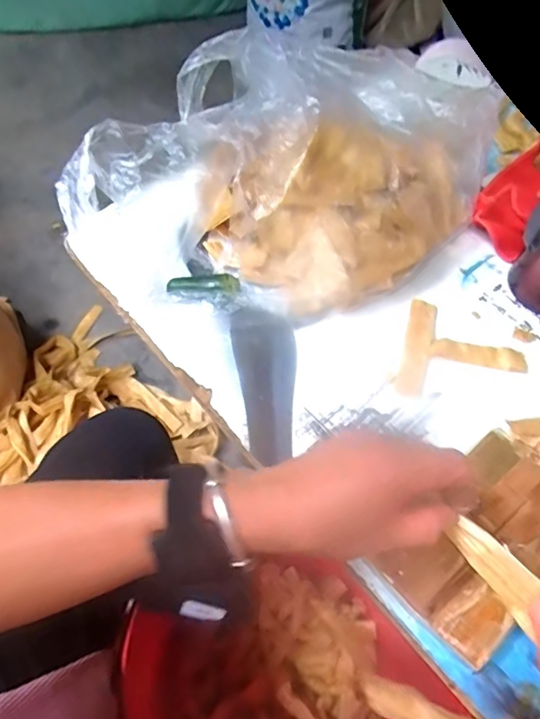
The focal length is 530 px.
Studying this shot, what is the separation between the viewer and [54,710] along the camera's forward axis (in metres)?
0.38

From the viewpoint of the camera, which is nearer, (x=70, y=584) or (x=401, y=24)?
(x=70, y=584)

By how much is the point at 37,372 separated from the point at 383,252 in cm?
75.6

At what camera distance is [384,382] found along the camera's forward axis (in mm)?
444

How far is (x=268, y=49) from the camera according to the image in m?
0.53

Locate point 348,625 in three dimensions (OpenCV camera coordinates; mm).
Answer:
(101, 342, 685)

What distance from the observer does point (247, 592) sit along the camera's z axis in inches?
27.24

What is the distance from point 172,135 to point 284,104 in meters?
0.11

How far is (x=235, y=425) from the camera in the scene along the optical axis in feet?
1.36

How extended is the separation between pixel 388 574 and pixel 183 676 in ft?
1.24

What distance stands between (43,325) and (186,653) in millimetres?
750

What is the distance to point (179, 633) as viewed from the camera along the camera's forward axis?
622 millimetres

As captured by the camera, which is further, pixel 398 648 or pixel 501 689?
pixel 398 648

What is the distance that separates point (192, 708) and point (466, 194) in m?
0.62

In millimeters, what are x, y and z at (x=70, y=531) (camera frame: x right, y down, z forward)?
(-100, 87, 269)

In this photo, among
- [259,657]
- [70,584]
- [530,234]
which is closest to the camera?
[70,584]

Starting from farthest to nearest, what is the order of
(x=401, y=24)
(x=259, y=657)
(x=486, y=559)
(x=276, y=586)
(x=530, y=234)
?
(x=401, y=24), (x=276, y=586), (x=259, y=657), (x=530, y=234), (x=486, y=559)

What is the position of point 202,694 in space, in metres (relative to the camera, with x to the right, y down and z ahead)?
(-0.076, 0.372, 0.592)

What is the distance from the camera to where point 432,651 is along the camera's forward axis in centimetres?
33.3

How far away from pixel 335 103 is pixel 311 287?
0.17m

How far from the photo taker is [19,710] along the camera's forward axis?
36.9cm

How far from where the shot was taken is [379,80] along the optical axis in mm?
553

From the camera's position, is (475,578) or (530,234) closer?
(475,578)
